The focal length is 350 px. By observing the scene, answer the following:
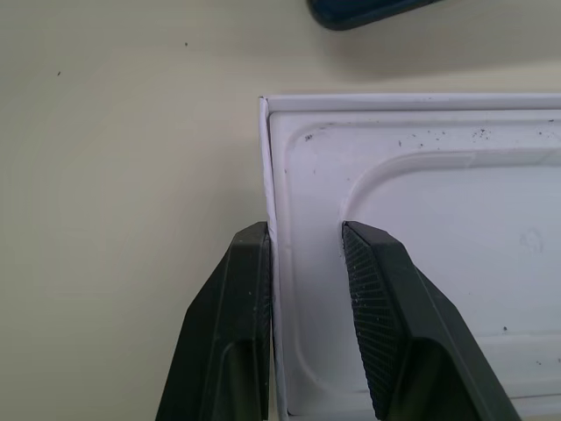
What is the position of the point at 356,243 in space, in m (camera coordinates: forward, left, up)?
(0.084, -0.019, -0.008)

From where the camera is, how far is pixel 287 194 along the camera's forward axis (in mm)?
101

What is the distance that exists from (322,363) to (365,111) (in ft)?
0.25

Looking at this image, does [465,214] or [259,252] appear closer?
[259,252]

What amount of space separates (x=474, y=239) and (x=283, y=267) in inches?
2.50

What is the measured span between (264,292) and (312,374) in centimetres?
3.7

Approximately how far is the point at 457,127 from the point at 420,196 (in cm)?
2.5

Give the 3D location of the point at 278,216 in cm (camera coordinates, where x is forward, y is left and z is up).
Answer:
(9.9, -0.1, -0.2)

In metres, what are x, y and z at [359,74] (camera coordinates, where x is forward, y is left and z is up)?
(0.134, -0.033, 0.053)

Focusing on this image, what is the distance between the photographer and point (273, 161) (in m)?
0.10

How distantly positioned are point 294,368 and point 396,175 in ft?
0.22

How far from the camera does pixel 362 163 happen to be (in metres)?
0.11

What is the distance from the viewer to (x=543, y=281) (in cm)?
10.5

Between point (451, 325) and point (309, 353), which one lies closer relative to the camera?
point (451, 325)

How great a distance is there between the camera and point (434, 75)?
13.5 cm

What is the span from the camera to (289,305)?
0.305 ft

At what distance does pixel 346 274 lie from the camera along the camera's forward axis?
3.85 inches

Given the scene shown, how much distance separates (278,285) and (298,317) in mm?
10

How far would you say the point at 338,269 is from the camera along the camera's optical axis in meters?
0.10

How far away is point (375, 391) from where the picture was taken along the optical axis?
0.07 m

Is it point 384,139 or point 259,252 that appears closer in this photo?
point 259,252
